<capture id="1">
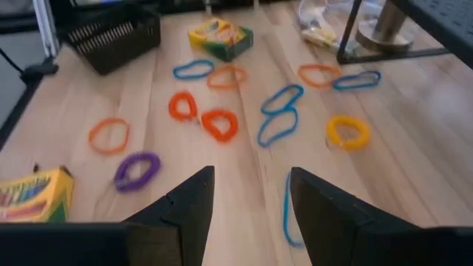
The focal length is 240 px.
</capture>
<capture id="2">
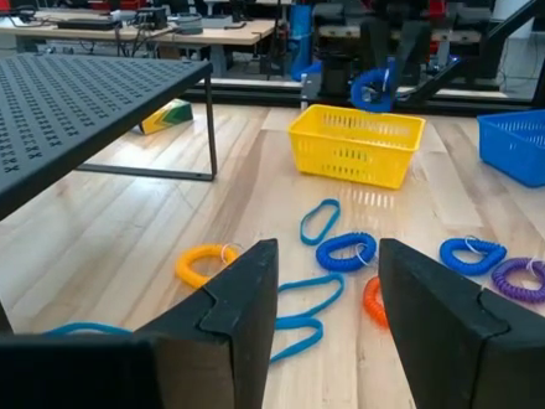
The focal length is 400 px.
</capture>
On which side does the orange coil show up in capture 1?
left
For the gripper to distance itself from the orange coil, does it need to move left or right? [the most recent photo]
left
